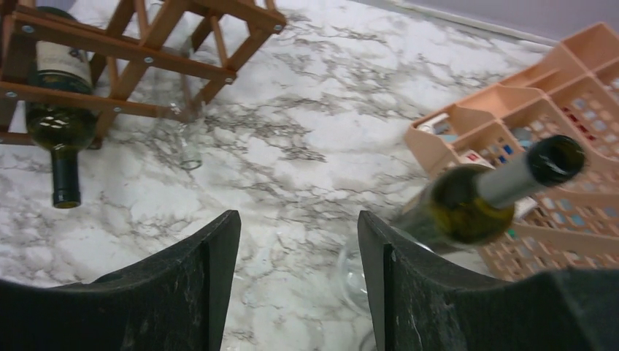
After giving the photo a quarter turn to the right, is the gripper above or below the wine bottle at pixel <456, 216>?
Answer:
Above
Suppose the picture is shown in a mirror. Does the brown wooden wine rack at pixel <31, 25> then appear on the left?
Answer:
No
